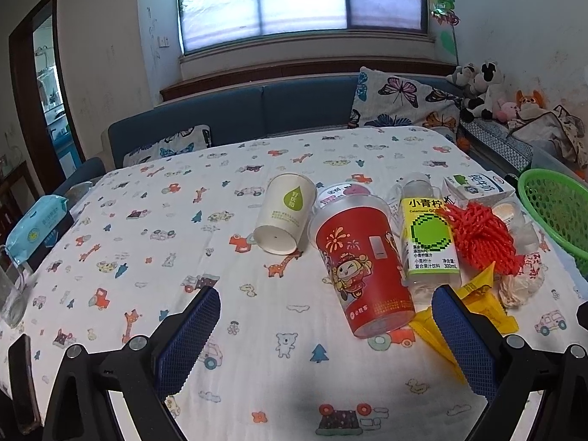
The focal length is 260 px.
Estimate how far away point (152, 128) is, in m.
1.237
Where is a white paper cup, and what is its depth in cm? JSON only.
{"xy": [290, 196], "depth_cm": 30.6}
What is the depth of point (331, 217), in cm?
24.6
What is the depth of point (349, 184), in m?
0.394
